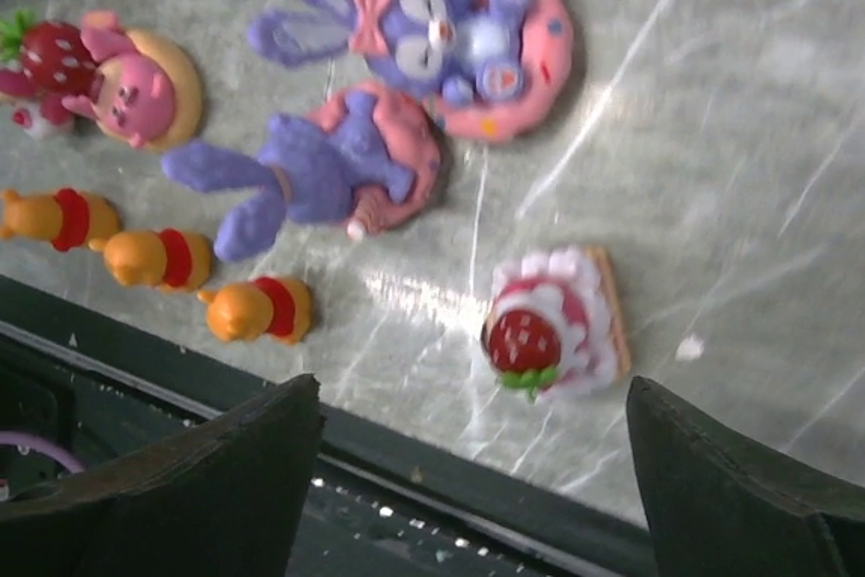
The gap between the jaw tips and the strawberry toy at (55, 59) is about 24.1 cm.
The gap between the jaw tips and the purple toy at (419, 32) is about 12.0 cm.
